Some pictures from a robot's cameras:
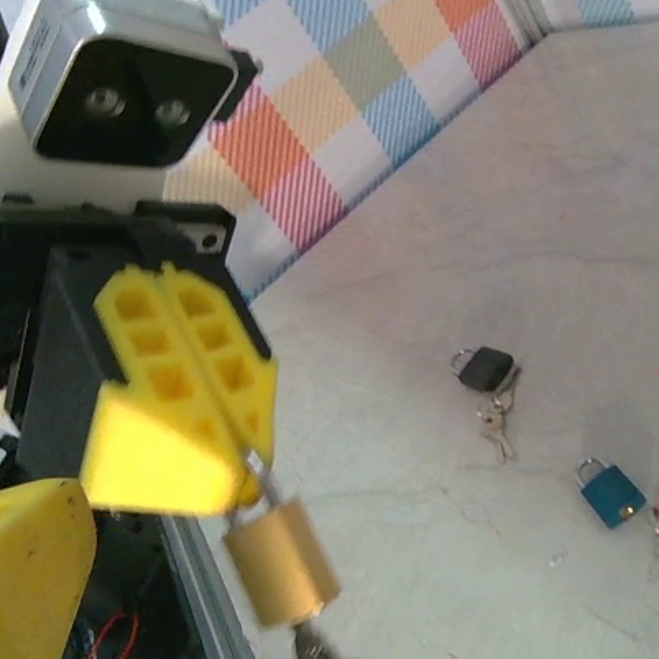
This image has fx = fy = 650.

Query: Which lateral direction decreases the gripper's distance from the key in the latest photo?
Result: right
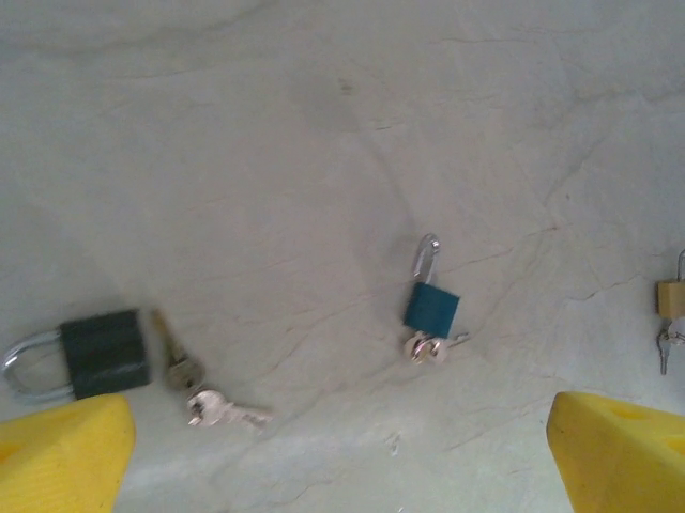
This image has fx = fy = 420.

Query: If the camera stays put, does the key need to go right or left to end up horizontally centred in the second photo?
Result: right
